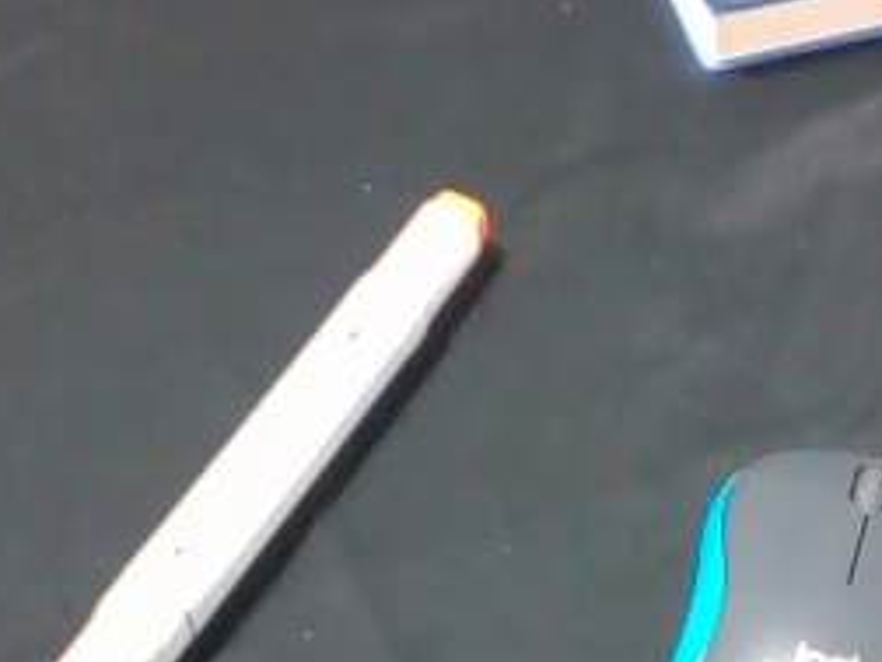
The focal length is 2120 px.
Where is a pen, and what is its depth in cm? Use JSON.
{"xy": [250, 485], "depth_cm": 41.4}
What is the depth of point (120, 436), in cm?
43.6
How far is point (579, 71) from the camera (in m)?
0.491
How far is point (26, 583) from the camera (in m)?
0.417
